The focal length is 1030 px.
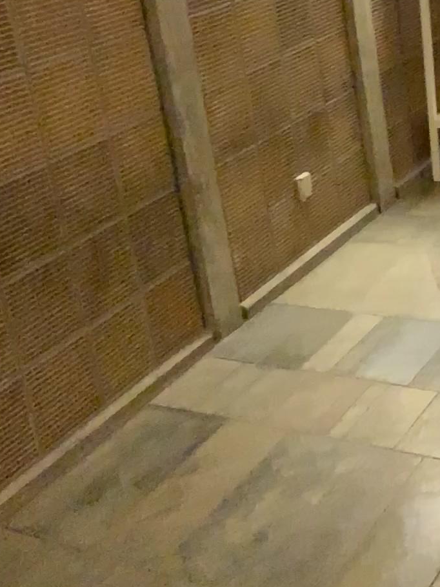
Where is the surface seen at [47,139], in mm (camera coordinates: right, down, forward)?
(-468, -416, 2793)

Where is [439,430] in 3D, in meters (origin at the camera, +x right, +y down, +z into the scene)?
(0.57, 0.36, 2.73)

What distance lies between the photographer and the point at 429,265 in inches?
147

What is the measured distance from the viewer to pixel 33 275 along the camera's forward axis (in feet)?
9.22

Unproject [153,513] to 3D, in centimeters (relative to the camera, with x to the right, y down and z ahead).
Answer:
(-16, 54, 264)

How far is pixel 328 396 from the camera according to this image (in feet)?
9.89

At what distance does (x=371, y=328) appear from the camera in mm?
3366

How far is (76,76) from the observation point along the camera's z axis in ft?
9.39

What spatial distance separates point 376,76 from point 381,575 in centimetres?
250

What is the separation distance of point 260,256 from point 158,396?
76 cm

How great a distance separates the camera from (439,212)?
421 cm

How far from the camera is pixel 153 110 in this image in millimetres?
3160

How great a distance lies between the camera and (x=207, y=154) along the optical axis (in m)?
3.36

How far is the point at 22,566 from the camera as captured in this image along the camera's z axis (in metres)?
2.55
